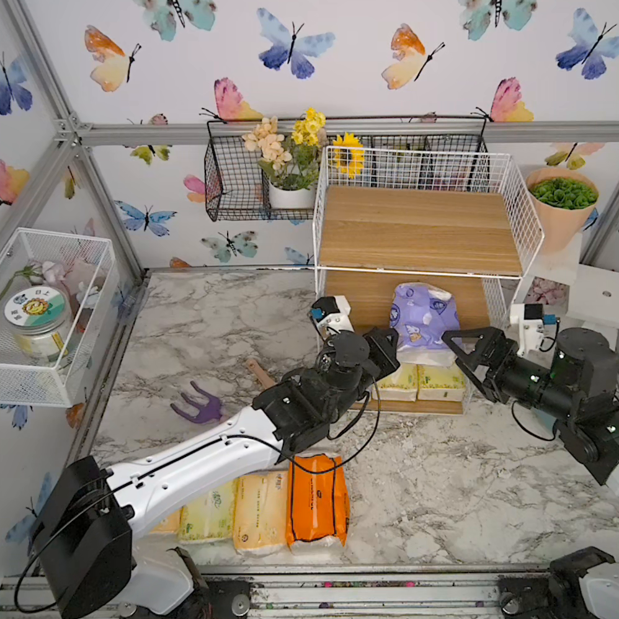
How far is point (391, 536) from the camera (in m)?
0.822
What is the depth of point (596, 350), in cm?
54.9
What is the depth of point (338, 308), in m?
0.689
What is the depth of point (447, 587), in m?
0.776
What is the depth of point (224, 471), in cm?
49.4
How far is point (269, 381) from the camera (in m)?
1.004
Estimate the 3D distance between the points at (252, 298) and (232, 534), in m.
0.570
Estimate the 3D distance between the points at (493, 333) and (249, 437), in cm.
35.0
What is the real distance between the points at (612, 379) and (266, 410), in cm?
40.8
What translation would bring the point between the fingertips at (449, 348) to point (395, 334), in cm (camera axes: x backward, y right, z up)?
-2.6, -8.1, 2.0
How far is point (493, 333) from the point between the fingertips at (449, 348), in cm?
10.0
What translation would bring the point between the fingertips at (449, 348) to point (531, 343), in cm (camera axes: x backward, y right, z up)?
5.2, 10.5, 1.1
